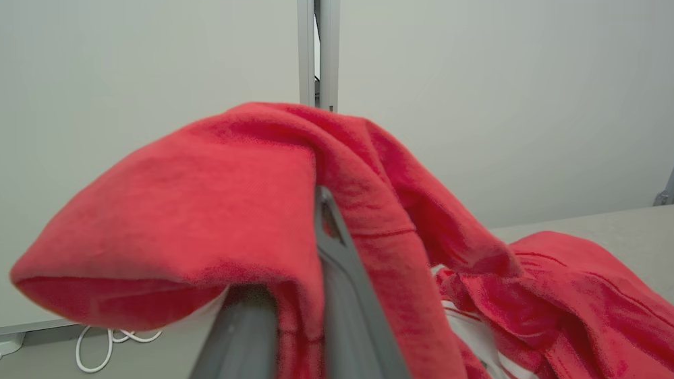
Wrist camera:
the surface at (327, 13) depth estimate ... 59 centimetres
nearer the camera, the surface at (543, 283) or the surface at (434, 10) ... the surface at (543, 283)
straight-line distance the surface at (507, 102) to the surface at (327, 13) ... 46 centimetres
the surface at (653, 315) depth estimate ... 23 centimetres
